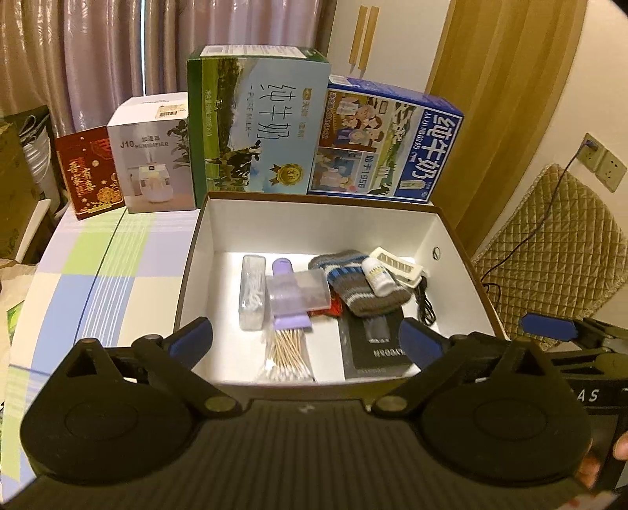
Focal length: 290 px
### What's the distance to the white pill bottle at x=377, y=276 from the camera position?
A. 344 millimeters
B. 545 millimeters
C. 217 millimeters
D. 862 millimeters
A

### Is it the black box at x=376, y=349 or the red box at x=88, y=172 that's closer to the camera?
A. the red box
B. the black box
B

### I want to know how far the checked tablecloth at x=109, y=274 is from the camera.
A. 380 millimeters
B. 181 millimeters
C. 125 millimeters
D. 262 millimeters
A

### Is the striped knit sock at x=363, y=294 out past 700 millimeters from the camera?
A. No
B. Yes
A

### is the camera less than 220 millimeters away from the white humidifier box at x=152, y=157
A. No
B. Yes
A

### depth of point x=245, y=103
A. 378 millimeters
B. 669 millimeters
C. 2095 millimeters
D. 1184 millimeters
A

